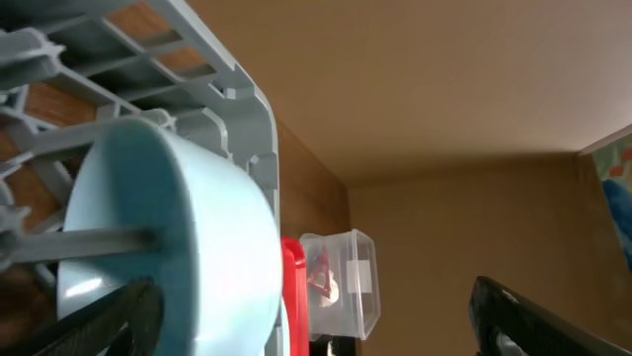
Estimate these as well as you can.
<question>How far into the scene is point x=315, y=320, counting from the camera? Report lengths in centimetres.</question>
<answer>Approx. 54.9 centimetres</answer>
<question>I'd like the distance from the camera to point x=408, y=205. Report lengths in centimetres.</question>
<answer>Approx. 108.2 centimetres</answer>
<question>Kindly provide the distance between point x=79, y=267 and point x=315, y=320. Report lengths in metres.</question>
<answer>Approx. 0.456 metres</answer>
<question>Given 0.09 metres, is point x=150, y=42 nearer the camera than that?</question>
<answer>Nope</answer>
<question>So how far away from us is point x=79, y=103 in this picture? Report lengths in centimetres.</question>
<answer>Approx. 20.1 centimetres</answer>
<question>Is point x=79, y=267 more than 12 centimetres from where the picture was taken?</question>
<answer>Yep</answer>
